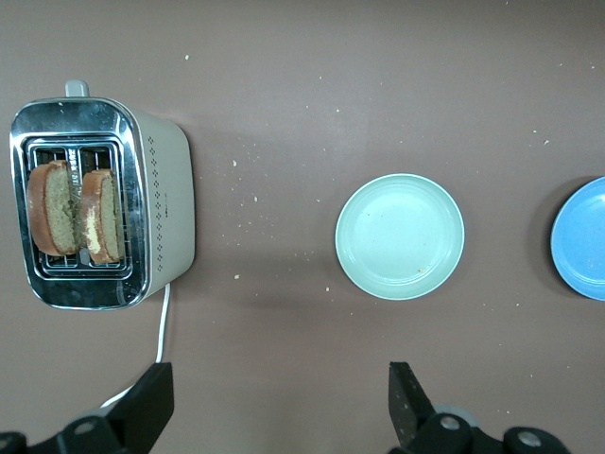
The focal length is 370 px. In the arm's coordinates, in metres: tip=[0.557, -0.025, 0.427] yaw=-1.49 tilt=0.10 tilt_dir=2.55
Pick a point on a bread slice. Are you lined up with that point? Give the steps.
Bread slice: at (49, 186)
Going straight down, the gripper lands at: (315, 225)
Error right in the picture ≈ -0.271 m
Error up in the picture ≈ 0.077 m
Picture right, in the arm's axes = (cos(yaw), sin(yaw)) = (cos(-1.49), sin(-1.49)) = (0.081, -0.997)
Picture up, in the arm's axes = (-sin(yaw), cos(yaw)) = (0.997, 0.081)
Move = error right × picture right + error up × picture up = -0.271 × (0.081, -0.997) + 0.077 × (0.997, 0.081) = (0.055, 0.276) m
Target = tip + move = (0.557, -0.025) + (0.055, 0.276) = (0.612, 0.251) m
Distance to move = √(0.055² + 0.276²) = 0.281 m
Lined up (within 0.02 m)? 0.281 ≥ 0.02, so no
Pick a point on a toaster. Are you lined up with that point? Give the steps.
Toaster: at (78, 128)
Going straight down, the gripper lands at: (315, 225)
Error right in the picture ≈ -0.253 m
Error up in the picture ≈ 0.141 m
Picture right, in the arm's axes = (cos(yaw), sin(yaw)) = (cos(-1.49), sin(-1.49)) = (0.081, -0.997)
Picture up, in the arm's axes = (-sin(yaw), cos(yaw)) = (0.997, 0.081)
Move = error right × picture right + error up × picture up = -0.253 × (0.081, -0.997) + 0.141 × (0.997, 0.081) = (0.120, 0.264) m
Target = tip + move = (0.557, -0.025) + (0.120, 0.264) = (0.677, 0.239) m
Distance to move = √(0.120² + 0.264²) = 0.290 m
Lined up (within 0.02 m)? 0.290 ≥ 0.02, so no
